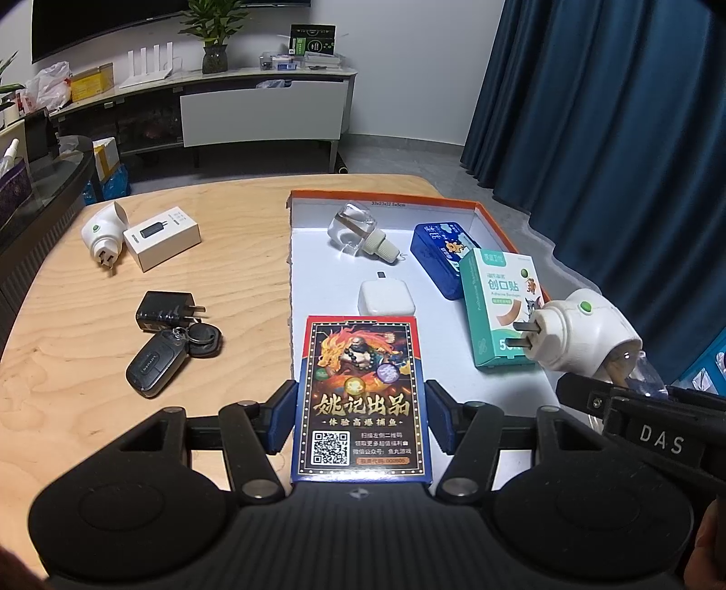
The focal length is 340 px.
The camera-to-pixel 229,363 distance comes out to 0.25 meters.
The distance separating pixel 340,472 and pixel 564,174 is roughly 1.38 meters.
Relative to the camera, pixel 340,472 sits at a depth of 0.12 meters.
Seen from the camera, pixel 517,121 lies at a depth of 1.27 meters.
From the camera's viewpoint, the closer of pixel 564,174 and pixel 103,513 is pixel 103,513.
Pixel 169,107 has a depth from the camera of 0.99 meters.
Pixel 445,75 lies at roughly 1.39 meters from the camera.
